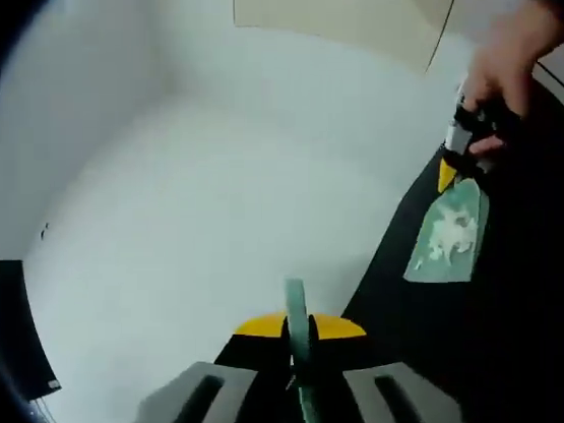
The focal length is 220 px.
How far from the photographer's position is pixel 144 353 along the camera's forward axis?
521 millimetres

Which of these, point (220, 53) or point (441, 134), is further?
point (220, 53)

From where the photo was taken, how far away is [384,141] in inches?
27.92

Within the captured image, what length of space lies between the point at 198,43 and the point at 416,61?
3.328 ft

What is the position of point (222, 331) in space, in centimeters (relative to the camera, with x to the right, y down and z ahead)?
(-19.8, 37.8, 58.8)

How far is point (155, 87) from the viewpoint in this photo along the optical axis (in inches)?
45.60

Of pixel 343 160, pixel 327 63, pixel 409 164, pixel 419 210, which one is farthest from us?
pixel 343 160

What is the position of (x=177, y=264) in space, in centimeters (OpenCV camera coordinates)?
(-37.8, 18.8, 69.1)

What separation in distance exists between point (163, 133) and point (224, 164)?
49.7cm

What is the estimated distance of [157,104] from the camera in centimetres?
118.6

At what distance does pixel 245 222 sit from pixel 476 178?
702mm

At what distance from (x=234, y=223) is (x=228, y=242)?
7.7cm

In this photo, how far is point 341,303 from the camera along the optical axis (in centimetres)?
63.2

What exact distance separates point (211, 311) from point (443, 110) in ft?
3.169

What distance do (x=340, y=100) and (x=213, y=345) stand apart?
0.944 m

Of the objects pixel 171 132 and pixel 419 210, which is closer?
pixel 419 210

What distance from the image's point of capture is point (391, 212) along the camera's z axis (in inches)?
31.35

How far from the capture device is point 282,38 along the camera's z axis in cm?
59.9

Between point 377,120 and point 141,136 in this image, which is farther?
point 141,136

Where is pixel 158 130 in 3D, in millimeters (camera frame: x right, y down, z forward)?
(-734, -468, 1046)

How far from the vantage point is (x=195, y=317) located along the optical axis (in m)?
0.606

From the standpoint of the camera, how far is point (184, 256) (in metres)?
0.706

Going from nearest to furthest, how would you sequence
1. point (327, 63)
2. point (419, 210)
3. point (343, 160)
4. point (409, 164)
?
point (419, 210)
point (327, 63)
point (409, 164)
point (343, 160)
